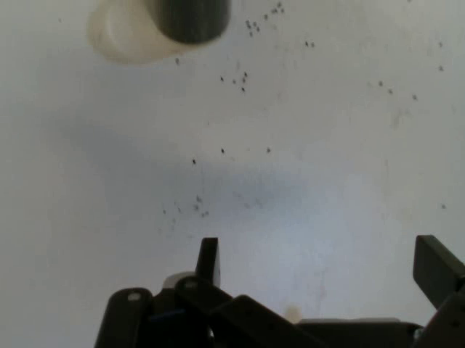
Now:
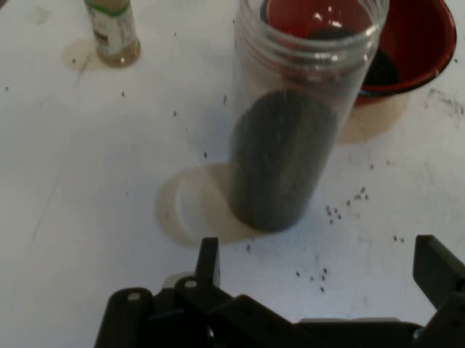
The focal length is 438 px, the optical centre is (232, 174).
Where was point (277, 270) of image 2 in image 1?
[204, 77]
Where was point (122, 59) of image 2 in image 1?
out of view
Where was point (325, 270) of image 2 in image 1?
[246, 75]
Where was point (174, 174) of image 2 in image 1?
[102, 0]
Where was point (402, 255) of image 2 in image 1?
[312, 58]
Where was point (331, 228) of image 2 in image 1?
[251, 39]
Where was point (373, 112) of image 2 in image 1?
out of view
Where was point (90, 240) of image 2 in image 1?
[31, 62]
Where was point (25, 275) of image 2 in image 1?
out of view
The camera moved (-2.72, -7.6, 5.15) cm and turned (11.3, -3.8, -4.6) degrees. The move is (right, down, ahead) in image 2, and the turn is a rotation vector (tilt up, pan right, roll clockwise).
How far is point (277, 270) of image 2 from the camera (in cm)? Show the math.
Same point in image 1: (204, 77)
Lens distortion: small
Without the rotation = (204, 77) rotated by (-11.3, 3.8, 4.6) degrees = (238, 164)
Disparity in y = 164 - 270 = -106 px
Pixels from centre = 164 - 174 = -10 px
Depth = (focal length · move down - pixels from centre · move ahead) / disparity = (438 · (-7.6) - (-10) · 5.15) / (-106) = (-3328.8 - (-51.5)) / (-106) = -3277.3 / (-106) = 30.9 cm
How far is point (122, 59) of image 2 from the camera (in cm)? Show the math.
Same point in image 1: out of view, so can't triangulate
Depth ≈ 38.3 cm
